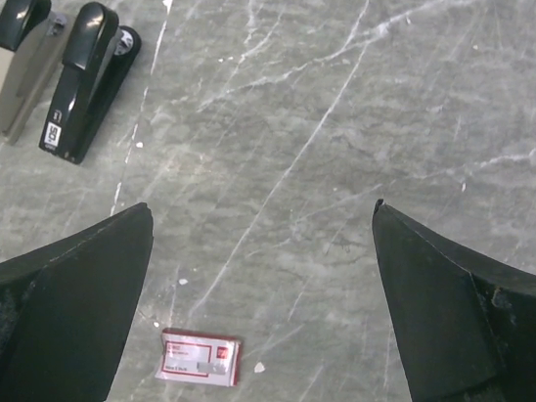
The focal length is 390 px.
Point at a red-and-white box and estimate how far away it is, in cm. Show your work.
Location: (203, 358)
Edge pixels: (164, 353), (239, 364)
Size in pixels = sqrt((239 - 164)**2 + (364 - 353)**2) = 76 px
Actual size ~ 6.9 cm
Distance from the camera = focal length * actual size / size in pixels = 390 * 6.9 / 76 = 35.4 cm
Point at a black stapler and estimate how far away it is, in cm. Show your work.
Location: (102, 52)
Edge pixels: (49, 151), (117, 15)
Size in pixels = sqrt((117 - 49)**2 + (151 - 15)**2) = 152 px
Actual size ~ 14.2 cm
Distance from the camera = focal length * actual size / size in pixels = 390 * 14.2 / 152 = 36.4 cm
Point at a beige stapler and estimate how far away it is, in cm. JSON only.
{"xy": [29, 37], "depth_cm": 36.2}
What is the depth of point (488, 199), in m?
0.382
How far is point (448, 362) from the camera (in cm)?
8.5
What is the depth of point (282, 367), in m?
0.354
